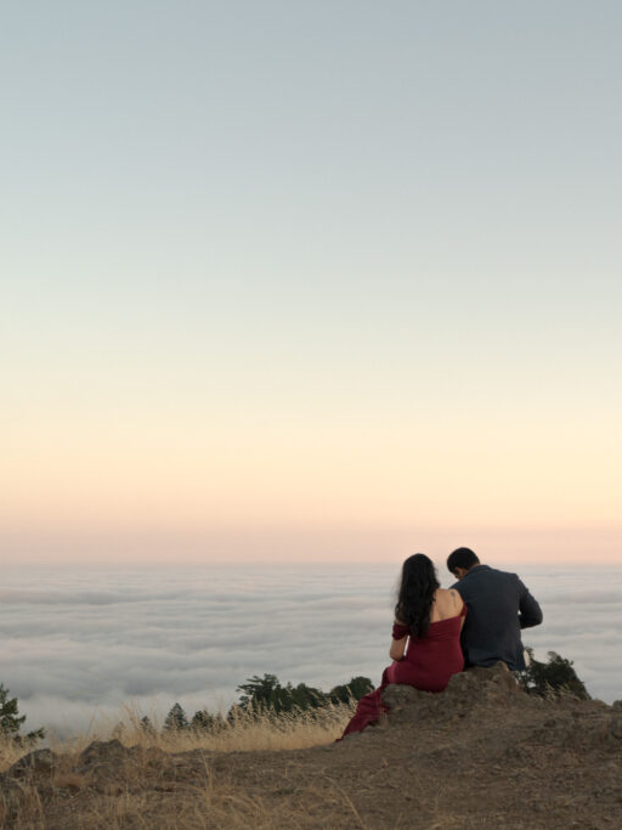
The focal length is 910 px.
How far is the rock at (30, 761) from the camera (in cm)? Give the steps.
Edges: (9, 769), (57, 761)
Real size ≈ 36.2 cm
Size in pixels = √((57 − 9)² + (769 − 761)²) = 49 px
Distance = focal length × real size / size in pixels = 910 × 36.2 / 49 = 672.3 cm
